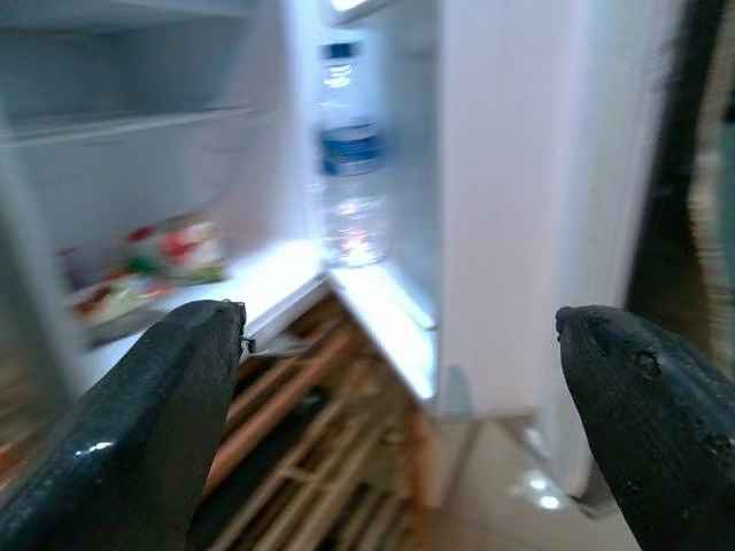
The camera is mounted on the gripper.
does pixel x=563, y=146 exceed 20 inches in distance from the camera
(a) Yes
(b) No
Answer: (b) No
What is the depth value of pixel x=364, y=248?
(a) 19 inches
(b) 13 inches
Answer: (a) 19 inches
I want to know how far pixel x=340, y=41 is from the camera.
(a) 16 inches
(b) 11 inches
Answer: (a) 16 inches
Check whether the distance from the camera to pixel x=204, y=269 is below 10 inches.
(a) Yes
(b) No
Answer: (b) No
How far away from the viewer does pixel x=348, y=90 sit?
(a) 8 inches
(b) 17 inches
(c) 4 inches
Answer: (b) 17 inches
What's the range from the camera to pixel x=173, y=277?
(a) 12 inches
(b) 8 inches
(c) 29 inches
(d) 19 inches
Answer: (d) 19 inches
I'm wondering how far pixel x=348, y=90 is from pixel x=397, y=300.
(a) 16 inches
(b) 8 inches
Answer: (b) 8 inches
